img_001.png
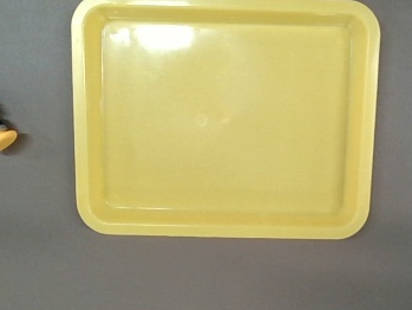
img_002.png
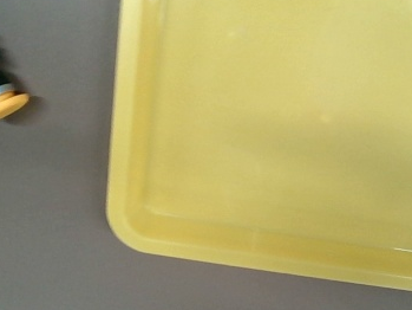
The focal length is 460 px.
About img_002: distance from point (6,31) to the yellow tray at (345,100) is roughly 27.4 centimetres
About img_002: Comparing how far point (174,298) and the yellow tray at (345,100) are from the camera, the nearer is the yellow tray at (345,100).
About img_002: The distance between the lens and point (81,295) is 44.0 centimetres.
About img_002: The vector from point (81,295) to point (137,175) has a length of 14.0 centimetres.
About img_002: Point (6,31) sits 37.8 centimetres from the camera.
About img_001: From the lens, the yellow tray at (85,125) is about 52.5 centimetres away.
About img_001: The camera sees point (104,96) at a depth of 54.5 centimetres.
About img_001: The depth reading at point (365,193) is 50.2 centimetres.
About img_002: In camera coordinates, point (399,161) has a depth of 37.6 centimetres.
